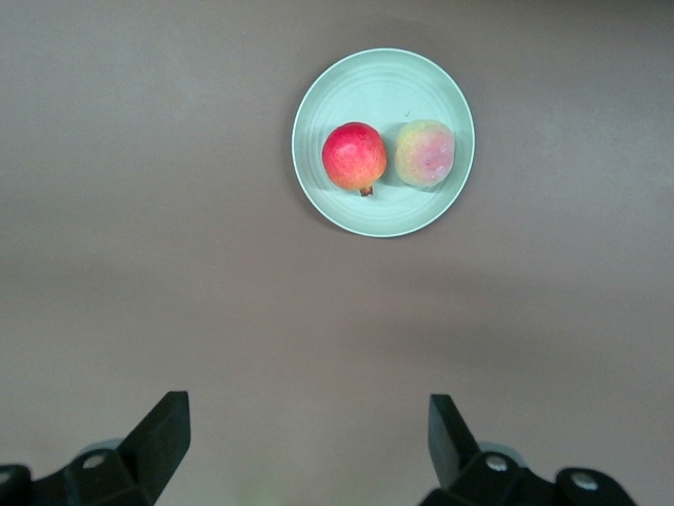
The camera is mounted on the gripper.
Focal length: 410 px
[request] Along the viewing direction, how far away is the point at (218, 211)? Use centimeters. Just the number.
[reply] 54.1
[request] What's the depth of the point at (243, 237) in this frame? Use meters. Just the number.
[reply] 0.549
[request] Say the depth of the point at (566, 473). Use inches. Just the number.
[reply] 4.0
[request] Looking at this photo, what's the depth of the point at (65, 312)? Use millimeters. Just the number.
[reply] 569
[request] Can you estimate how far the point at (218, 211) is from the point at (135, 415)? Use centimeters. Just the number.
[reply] 33.9
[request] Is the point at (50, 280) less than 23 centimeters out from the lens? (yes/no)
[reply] no
